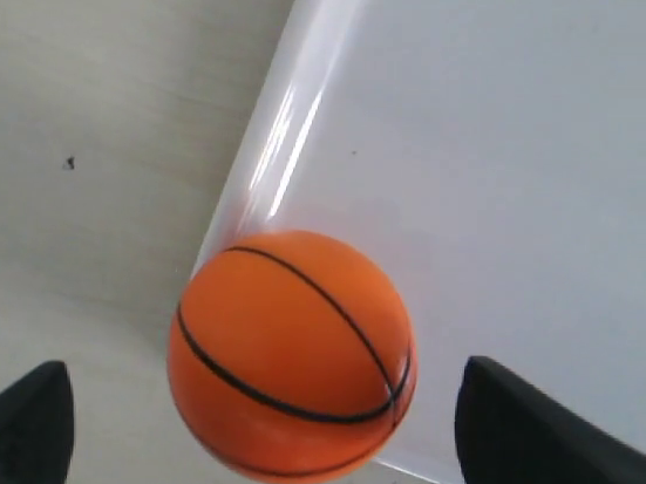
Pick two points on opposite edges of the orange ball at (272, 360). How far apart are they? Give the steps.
Real span ~ 5.4 cm
Endpoints: (169, 372), (413, 345)
Span in pixels = sqrt((413 - 169)**2 + (372 - 345)**2) = 245 px
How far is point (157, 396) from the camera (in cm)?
17.6
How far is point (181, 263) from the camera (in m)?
0.168
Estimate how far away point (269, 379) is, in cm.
11.5
